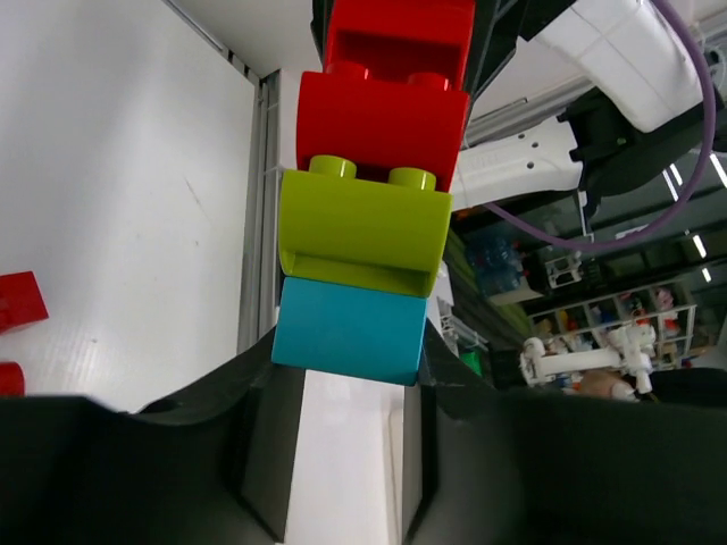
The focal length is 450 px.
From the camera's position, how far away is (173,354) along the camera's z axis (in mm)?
377

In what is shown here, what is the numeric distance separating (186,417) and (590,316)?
5.720 m

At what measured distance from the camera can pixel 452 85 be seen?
0.338 ft

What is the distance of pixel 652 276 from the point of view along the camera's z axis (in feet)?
15.567

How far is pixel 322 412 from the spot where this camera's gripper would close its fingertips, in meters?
0.397

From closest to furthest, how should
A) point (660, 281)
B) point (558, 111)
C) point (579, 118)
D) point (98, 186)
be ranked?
point (98, 186) < point (579, 118) < point (558, 111) < point (660, 281)

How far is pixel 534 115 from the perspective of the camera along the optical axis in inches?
29.49

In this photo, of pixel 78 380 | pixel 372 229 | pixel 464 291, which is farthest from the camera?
pixel 464 291

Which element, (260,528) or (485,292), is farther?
(485,292)

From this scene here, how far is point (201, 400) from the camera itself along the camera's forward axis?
0.078 m

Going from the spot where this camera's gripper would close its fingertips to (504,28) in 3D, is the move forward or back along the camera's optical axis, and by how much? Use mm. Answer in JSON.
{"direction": "forward", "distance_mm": 22}

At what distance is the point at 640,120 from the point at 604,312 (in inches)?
211.11

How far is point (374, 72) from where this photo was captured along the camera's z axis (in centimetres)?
10.8

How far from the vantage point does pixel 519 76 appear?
28.09 inches

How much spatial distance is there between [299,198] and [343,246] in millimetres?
13

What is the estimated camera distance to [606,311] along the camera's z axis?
16.599ft

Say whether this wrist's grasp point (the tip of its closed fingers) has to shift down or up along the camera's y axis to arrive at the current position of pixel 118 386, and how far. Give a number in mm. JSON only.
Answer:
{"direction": "down", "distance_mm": 65}

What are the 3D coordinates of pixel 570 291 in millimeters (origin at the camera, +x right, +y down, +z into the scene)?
(2366, 167, 5074)

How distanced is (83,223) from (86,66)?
153mm

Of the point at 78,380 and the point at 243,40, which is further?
the point at 243,40

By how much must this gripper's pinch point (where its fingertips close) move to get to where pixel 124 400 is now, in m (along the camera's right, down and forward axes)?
(-0.172, 0.075, 0.179)

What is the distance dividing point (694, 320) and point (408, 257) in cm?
604.4

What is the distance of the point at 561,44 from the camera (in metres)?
0.296

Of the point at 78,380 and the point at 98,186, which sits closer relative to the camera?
the point at 78,380

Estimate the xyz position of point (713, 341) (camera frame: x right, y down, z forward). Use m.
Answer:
(3.904, 0.720, 4.917)

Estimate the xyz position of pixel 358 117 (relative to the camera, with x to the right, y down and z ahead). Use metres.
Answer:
(-0.001, -0.033, 0.092)

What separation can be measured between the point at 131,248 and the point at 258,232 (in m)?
0.166
